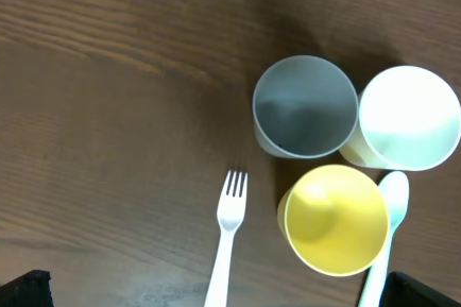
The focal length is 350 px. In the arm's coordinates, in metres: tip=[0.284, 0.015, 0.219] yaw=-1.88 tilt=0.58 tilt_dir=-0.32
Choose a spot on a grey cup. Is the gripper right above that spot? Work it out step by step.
Grey cup: at (305, 100)
Where the gripper would land: (208, 233)
Gap right in the picture ≈ 0.087 m
Gap up in the picture ≈ 0.122 m
Picture right, in the arm's axes = (cos(yaw), sin(yaw)) = (cos(-1.88), sin(-1.88)) = (-0.304, -0.953)
Picture up, in the arm's axes = (-sin(yaw), cos(yaw)) = (0.953, -0.304)
Move = gap right * picture right + gap up * picture up = 0.087 * (-0.304, -0.953) + 0.122 * (0.953, -0.304) = (0.090, -0.120) m
New position = tip + move = (0.284, 0.015) + (0.090, -0.120) = (0.374, -0.105) m
Length of the move = sqrt(0.090^2 + (-0.120)^2) = 0.150 m
Lined up (within 0.02 m)? 0.150 >= 0.02, so no
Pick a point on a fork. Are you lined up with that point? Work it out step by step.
Fork: at (234, 193)
Where the gripper would land: (208, 233)
Gap right in the picture ≈ 0.024 m
Gap up in the picture ≈ 0.038 m
Picture right, in the arm's axes = (cos(yaw), sin(yaw)) = (cos(-1.88), sin(-1.88)) = (-0.304, -0.953)
Picture up, in the arm's axes = (-sin(yaw), cos(yaw)) = (0.953, -0.304)
Move = gap right * picture right + gap up * picture up = 0.024 * (-0.304, -0.953) + 0.038 * (0.953, -0.304) = (0.029, -0.034) m
New position = tip + move = (0.284, 0.015) + (0.029, -0.034) = (0.313, -0.019) m
Length of the move = sqrt(0.029^2 + (-0.034)^2) = 0.045 m
Lined up (within 0.02 m)? 0.045 >= 0.02, so no
